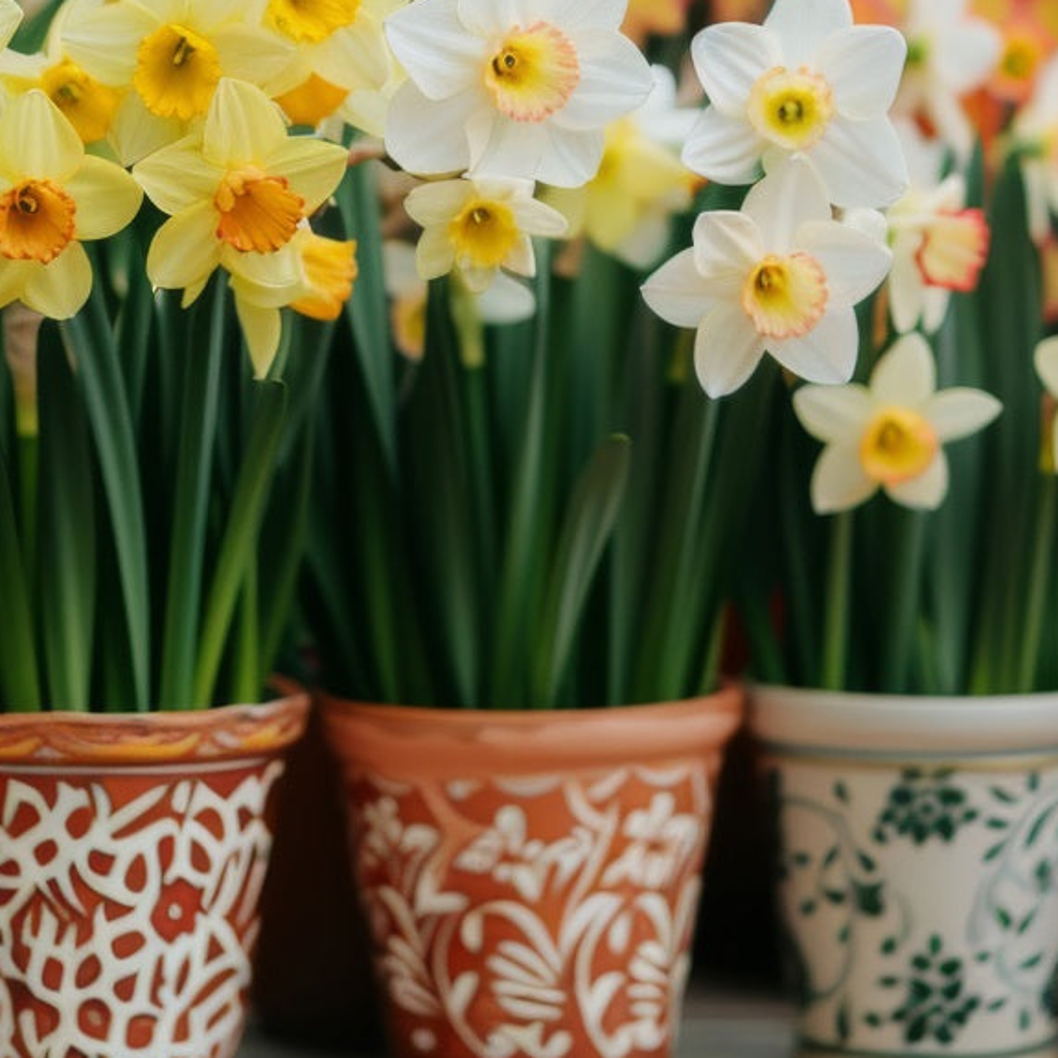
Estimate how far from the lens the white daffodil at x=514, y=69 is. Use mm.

976 mm

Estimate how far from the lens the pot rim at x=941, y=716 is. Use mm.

1060 mm

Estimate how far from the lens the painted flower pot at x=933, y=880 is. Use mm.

1066 mm

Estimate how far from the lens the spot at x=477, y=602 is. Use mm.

1063 mm

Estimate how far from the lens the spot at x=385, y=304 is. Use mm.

1072 mm

